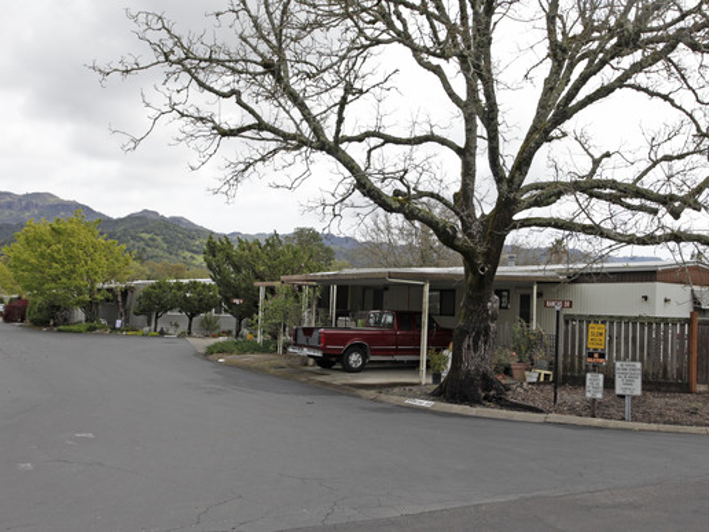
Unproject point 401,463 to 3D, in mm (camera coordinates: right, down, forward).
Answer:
(559, 2327, 7764)

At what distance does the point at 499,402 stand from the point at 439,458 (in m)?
5.13

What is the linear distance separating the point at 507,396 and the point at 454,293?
9525 millimetres

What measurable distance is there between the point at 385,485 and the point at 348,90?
827cm

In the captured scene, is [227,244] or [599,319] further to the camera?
[227,244]

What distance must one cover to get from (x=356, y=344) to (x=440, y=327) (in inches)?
116

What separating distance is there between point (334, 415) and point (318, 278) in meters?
9.42

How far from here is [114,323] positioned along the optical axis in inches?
1761

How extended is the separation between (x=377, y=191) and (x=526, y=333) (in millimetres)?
7292

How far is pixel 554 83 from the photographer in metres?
12.7

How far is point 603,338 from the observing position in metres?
12.2

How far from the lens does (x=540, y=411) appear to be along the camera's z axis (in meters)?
12.2

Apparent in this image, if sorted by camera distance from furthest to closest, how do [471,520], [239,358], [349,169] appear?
[239,358]
[349,169]
[471,520]

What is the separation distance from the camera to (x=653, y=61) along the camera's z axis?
1171 centimetres

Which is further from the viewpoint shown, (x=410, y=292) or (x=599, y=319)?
(x=410, y=292)

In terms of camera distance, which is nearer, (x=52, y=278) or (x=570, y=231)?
(x=570, y=231)

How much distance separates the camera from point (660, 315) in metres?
17.5

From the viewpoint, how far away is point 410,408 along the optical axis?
42.1 ft

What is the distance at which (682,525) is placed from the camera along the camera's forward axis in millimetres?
5522

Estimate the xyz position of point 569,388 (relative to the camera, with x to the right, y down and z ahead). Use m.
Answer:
(5.04, 2.87, 15.37)

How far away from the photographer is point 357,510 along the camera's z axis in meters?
5.84

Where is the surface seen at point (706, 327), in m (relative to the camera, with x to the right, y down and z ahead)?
(8.16, 1.43, 15.07)

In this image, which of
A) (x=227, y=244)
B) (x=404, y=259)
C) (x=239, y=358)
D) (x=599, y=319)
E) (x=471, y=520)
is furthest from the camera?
(x=404, y=259)
